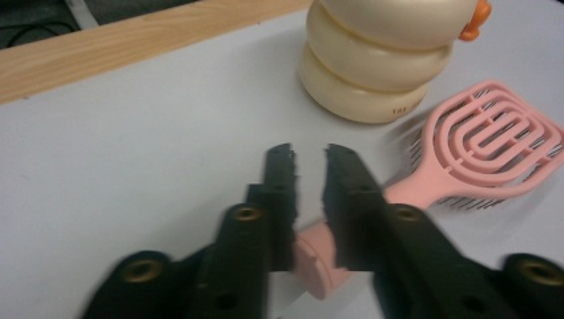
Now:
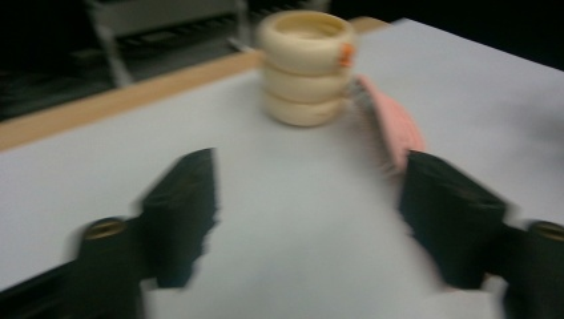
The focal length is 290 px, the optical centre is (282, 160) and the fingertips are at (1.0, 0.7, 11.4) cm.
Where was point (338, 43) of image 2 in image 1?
[476, 0]
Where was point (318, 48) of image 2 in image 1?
[439, 2]
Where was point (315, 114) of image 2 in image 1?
[392, 110]
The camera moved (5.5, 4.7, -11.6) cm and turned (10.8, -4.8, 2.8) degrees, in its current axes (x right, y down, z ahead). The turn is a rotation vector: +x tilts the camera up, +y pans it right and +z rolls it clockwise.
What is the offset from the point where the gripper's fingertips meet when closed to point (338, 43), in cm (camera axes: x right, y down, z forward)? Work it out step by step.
Match in image 1: (476, 0)
Lens distortion: small
Corrected for the turn = (476, 0) rotated by (-10.8, 4.8, -2.8) degrees = (488, 49)
Disparity in x = 488 − 338 = 150 px
Pixels from centre = 488 − 282 = 206 px
Depth = (focal length × move right − pixels from centre × move ahead) / disparity = (290 × 5.5 − 206 × (-11.6)) / 150 = (1595 − (-2389.6)) / 150 = 3984.6 / 150 = 26.6 cm
Right of the camera = (x − centre x) × depth / focal length = (338 − 282) × 26.6 / 290 = 5.1 cm
Down from the camera = (y − centre y) × depth / focal length = (43 − 160) × 26.6 / 290 = -10.7 cm
From the fingertips = (right, down, depth) − fingertips = (5.1, -10.7, 26.6) − (1.0, 0.7, 11.4) = (4.1, -11.4, 15.2) cm
Between the fingers? no
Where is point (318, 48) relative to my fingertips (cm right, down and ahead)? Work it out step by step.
Match in image 1: (439, 2)
Lens distortion: small
Corrected for the turn = (439, 2) rotated by (-10.8, 4.8, -2.8) degrees = (451, 54)
Disparity in x = 451 − 318 = 133 px
Pixels from centre = 451 − 282 = 169 px
Depth = (focal length × move right − pixels from centre × move ahead) / disparity = (290 × 5.5 − 169 × (-11.6)) / 133 = (1595 − (-1960.4)) / 133 = 3555.4 / 133 = 26.7 cm
Right of the camera = (x − centre x) × depth / focal length = (318 − 282) × 26.7 / 290 = 3.3 cm
Down from the camera = (y − centre y) × depth / focal length = (48 − 160) × 26.7 / 290 = -10.3 cm
From the fingertips = (right, down, depth) − fingertips = (3.3, -10.3, 26.7) − (1.0, 0.7, 11.4) = (2.3, -11.0, 15.3) cm
Between the fingers? no
